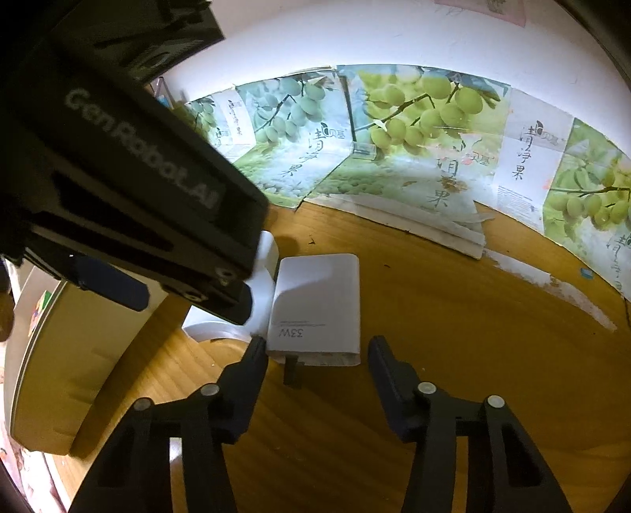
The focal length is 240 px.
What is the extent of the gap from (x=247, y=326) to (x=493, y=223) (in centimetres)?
19.2

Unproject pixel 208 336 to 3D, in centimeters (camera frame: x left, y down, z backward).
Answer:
(6.6, 3.4, -13.2)

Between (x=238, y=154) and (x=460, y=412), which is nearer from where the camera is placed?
(x=460, y=412)

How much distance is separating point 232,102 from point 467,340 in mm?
376

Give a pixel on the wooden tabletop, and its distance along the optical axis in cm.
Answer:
(453, 336), 11.8 cm

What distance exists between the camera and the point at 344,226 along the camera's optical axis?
0.586ft

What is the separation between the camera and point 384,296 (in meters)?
0.141

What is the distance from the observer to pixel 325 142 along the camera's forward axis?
0.811 ft

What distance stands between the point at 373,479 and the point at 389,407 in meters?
0.049

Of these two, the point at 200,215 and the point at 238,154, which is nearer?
the point at 200,215

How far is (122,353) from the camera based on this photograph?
149 mm

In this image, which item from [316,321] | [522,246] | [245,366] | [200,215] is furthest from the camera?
[522,246]

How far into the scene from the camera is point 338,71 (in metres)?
0.167

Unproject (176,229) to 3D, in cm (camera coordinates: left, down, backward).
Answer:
(2.5, -0.9, -3.7)

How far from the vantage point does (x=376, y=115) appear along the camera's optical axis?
0.628ft

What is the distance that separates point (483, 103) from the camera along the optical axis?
0.400 ft

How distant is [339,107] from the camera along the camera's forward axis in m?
0.203

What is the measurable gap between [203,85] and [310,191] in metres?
0.275
